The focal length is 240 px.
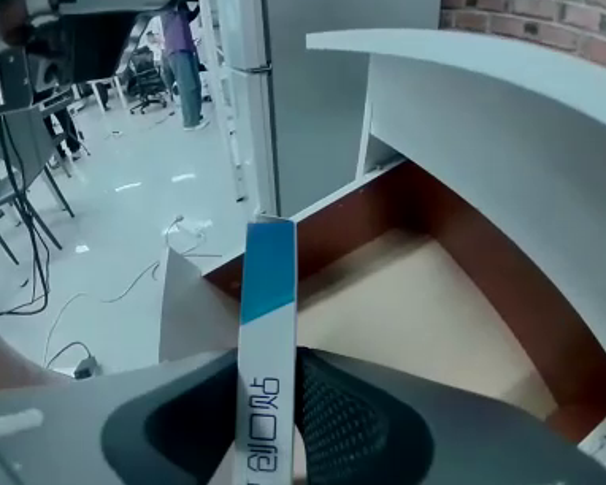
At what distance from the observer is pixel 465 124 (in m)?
0.12

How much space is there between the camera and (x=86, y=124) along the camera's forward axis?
287.2cm

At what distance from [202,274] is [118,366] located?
0.74m

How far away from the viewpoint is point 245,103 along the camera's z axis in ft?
1.70

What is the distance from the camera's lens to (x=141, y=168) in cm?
161.9

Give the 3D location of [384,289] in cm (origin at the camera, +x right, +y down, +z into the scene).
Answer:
(9.2, 5.3, 26.5)

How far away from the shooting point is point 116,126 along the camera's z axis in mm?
2706

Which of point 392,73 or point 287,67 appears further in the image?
point 287,67

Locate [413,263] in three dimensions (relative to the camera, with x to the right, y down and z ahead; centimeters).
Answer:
(12.6, 2.5, 26.6)

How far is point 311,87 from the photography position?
51.4 cm

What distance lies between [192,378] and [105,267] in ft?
4.07

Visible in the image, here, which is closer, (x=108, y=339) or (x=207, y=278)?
(x=207, y=278)

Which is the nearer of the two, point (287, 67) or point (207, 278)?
point (207, 278)

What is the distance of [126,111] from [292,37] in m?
4.64

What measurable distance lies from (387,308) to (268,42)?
54.2 centimetres

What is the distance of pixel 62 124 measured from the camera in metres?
1.74

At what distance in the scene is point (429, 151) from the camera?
0.15 meters
